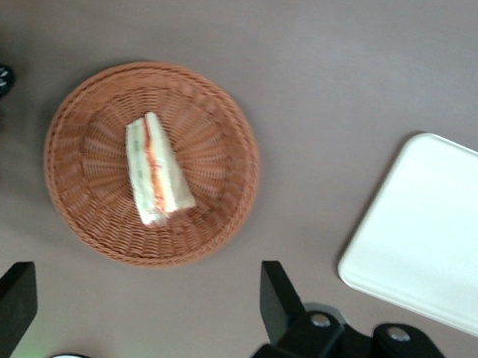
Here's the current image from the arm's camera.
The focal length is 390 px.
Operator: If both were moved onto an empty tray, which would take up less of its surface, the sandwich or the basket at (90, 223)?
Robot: the sandwich
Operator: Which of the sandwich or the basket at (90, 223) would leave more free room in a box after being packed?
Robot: the sandwich
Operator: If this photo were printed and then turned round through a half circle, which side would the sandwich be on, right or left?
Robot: right
